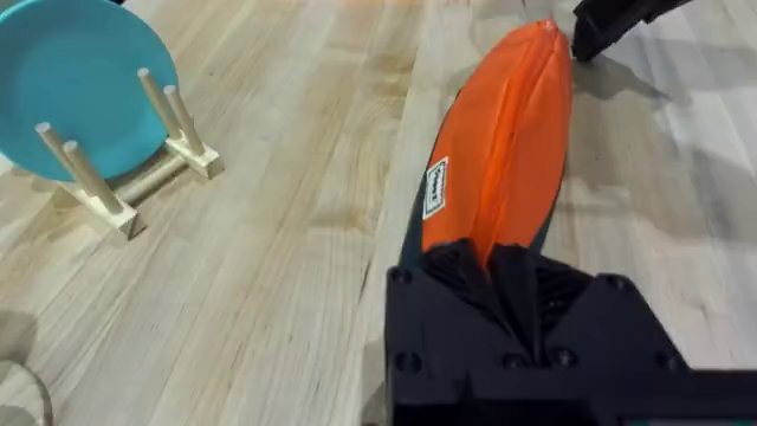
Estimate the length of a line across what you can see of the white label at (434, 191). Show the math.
Actual size ≈ 2.9 cm
Edges: (433, 213), (437, 162)
Size in the image = √((437 - 433)² + (213 - 162)²) = 51 px
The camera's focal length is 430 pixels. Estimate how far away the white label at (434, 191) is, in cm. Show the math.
Distance from the camera = focal length · actual size / size in the image = 430 · 2.9 / 51 = 24.5 cm
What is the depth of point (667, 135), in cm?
36.0
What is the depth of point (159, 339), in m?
0.24
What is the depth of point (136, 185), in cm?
29.8
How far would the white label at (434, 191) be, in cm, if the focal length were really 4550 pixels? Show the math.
Distance from the camera = focal length · actual size / size in the image = 4550 · 2.9 / 51 = 258.7 cm
